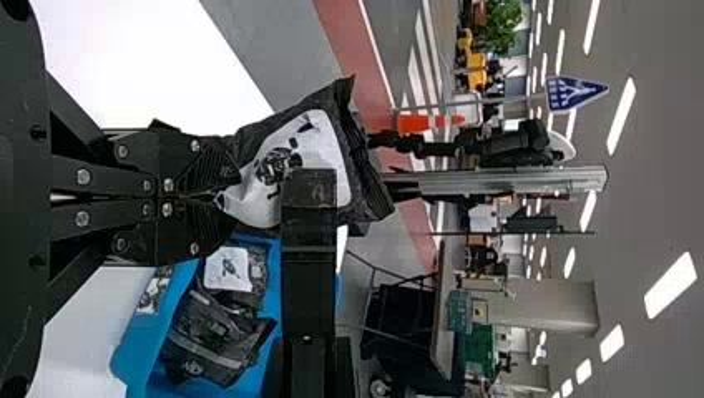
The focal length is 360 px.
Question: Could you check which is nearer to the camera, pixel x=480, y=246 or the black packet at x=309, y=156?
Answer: black packet at x=309, y=156

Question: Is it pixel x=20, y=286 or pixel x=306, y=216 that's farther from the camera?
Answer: pixel x=306, y=216

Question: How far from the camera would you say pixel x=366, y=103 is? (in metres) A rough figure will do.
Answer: 3.2

